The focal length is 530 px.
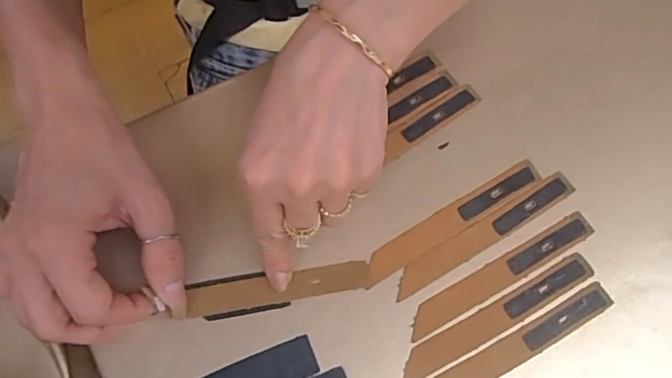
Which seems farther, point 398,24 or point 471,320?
point 471,320

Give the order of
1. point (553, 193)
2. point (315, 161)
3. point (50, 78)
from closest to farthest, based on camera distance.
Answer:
point (315, 161), point (50, 78), point (553, 193)

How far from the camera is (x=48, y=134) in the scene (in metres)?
0.28

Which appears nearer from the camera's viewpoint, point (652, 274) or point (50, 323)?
point (50, 323)

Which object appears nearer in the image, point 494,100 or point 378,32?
point 378,32

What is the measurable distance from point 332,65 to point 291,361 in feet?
0.52

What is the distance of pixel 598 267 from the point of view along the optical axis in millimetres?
298

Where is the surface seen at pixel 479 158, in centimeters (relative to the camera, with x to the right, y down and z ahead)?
(9.1, -1.9, 32.9)

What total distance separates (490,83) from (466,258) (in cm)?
12.1

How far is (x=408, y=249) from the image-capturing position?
1.011 feet

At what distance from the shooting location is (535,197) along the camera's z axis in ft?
1.04

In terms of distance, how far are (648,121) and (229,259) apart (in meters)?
0.28

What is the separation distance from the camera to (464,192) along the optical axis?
0.32 meters

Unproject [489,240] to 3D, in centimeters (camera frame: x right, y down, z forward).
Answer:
(9.2, 3.1, 30.7)

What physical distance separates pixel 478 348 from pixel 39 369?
0.789 feet

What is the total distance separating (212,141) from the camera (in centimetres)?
33.9

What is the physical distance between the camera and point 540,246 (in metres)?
0.30

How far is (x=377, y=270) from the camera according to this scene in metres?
0.30

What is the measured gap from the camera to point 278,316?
0.30m

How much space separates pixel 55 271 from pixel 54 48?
0.389 feet

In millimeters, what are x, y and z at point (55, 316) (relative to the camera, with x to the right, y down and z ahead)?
(-136, 63, 265)

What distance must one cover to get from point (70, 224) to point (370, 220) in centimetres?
15.6

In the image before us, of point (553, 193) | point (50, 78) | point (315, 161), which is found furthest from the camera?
point (553, 193)
